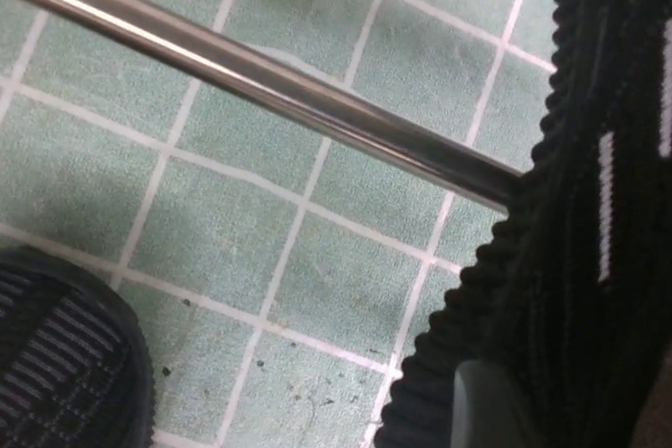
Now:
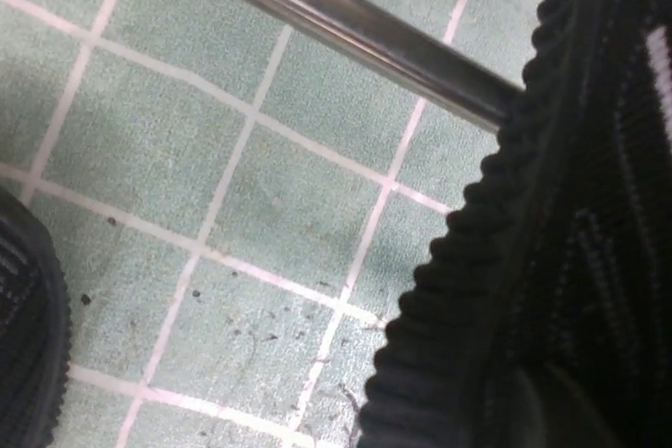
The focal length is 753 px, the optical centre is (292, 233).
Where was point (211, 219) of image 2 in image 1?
[271, 297]
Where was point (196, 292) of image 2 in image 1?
[260, 362]
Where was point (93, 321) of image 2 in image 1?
[173, 390]
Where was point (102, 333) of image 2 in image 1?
[181, 401]
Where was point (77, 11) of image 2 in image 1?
[155, 127]
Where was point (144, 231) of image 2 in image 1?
[214, 309]
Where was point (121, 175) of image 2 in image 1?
[193, 262]
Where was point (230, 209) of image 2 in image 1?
[287, 287]
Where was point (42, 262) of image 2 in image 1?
[132, 340]
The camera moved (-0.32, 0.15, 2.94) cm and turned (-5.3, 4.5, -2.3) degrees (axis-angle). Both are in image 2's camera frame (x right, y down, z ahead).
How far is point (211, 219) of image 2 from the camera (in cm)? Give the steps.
Match in image 1: (271, 297)
Lens distortion: small
Without the rotation = (271, 297) rotated by (5.3, -4.5, 2.3) degrees = (211, 225)
Disparity in y = 225 - 219 = 6 px, too small to triangulate
Depth ~ 21.0 cm
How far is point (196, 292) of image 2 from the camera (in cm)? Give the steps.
Match in image 1: (260, 362)
Lens distortion: small
Without the rotation = (260, 362) rotated by (5.3, -4.5, 2.3) degrees = (197, 289)
Disparity in y = 289 - 292 = -3 px, too small to triangulate
Depth ~ 21.0 cm
